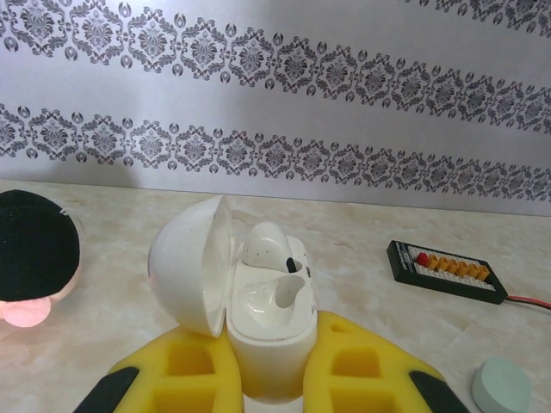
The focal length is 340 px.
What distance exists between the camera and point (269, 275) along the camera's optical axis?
84mm

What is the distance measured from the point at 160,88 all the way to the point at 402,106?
34.8cm

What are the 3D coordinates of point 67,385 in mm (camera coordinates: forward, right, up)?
(258, -156, -136)

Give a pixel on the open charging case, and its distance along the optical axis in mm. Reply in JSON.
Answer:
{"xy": [263, 296], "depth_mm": 79}

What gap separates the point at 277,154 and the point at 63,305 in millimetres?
335

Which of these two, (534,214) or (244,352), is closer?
(244,352)

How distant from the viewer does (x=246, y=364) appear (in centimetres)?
7.1

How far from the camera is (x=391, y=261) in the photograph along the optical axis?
1.515 feet

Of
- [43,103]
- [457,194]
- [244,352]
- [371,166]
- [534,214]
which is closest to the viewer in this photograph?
[244,352]

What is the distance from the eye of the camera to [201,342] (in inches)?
2.79

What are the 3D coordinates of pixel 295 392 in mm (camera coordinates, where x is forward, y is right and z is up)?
(75, 6, -41)

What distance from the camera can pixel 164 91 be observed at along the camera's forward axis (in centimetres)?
43.5

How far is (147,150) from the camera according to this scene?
0.474 metres

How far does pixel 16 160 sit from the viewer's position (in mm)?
449

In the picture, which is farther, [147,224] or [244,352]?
[147,224]

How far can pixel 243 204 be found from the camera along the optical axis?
518 millimetres

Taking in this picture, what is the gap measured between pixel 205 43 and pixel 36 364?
0.374m

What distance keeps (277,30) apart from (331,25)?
0.232ft
